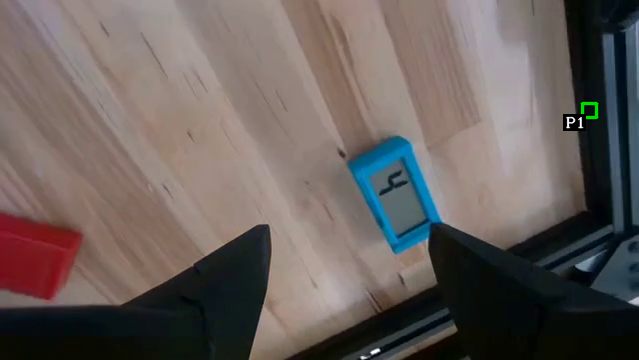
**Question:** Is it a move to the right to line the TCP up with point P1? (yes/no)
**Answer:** Yes

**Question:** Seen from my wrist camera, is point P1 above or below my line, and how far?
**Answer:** 27 mm up

